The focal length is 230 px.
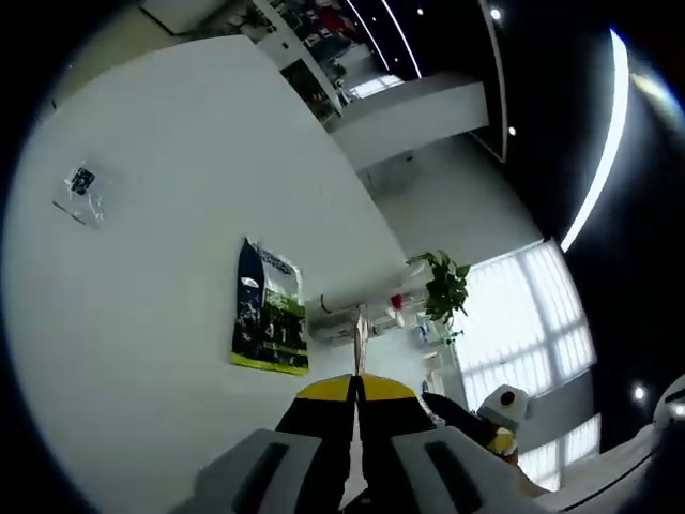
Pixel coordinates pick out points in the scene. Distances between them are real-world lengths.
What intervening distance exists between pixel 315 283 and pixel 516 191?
3316 mm

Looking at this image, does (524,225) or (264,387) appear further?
(524,225)

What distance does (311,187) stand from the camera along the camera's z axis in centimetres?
50.6

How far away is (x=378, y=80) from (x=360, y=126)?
3.55 metres

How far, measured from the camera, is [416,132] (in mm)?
2343

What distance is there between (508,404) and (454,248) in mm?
2598

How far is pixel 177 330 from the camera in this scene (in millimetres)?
140

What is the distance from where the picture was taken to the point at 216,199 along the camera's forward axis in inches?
8.85

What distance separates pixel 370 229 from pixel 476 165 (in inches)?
118.05

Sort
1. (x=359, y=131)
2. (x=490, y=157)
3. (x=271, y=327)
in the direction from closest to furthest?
(x=271, y=327)
(x=359, y=131)
(x=490, y=157)

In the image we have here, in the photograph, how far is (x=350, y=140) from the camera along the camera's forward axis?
95.29 inches

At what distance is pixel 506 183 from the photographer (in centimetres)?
251.1

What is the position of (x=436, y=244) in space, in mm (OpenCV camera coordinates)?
(1039, -335, 2679)

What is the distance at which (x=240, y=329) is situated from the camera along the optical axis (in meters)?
0.20

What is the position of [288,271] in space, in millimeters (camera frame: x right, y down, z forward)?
(-92, 0, 315)

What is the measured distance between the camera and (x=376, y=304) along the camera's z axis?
0.939ft

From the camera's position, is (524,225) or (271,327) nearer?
(271,327)
